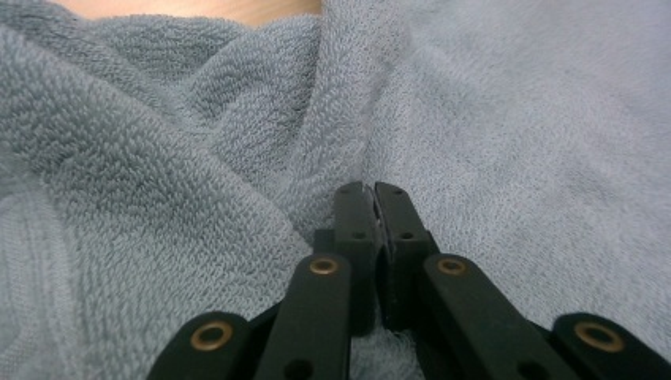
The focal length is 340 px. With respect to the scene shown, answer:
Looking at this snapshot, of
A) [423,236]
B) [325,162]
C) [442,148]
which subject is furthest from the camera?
[442,148]

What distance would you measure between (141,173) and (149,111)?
0.082 ft

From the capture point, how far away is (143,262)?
3.69 inches

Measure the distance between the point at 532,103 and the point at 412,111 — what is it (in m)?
0.071

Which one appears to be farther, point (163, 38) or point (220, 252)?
point (163, 38)

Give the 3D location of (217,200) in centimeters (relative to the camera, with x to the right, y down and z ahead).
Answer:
(-3.5, 0.3, 10.2)

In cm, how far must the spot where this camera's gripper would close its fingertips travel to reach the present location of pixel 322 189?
1.7

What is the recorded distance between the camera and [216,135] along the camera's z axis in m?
0.132

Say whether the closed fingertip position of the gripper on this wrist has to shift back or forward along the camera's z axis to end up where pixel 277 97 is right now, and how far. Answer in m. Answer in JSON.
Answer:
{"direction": "forward", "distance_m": 0.029}

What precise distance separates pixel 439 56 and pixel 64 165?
0.177 m

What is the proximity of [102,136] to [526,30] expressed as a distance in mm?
236

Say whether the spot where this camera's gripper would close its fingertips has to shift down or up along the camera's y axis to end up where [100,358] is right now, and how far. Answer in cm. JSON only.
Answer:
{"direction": "down", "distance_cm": 3.2}

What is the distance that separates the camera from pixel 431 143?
0.159m

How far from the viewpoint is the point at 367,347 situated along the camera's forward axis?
86mm

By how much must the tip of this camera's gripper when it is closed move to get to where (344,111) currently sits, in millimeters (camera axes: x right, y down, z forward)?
(-6, -38, 18)

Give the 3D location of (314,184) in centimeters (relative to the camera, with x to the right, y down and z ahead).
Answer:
(-0.7, -0.2, 11.8)

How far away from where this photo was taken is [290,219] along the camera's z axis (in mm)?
113

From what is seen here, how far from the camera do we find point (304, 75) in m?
0.150

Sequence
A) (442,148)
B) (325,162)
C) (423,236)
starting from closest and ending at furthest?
(423,236), (325,162), (442,148)

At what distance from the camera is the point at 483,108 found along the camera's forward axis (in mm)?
176

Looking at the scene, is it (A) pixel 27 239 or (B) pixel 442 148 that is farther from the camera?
(B) pixel 442 148

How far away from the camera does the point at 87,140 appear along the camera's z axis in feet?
0.329

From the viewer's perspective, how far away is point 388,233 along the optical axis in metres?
0.083

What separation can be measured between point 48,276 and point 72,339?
20 mm

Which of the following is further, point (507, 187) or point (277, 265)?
point (507, 187)

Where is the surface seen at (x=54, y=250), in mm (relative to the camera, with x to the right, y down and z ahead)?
(-77, 17, 93)
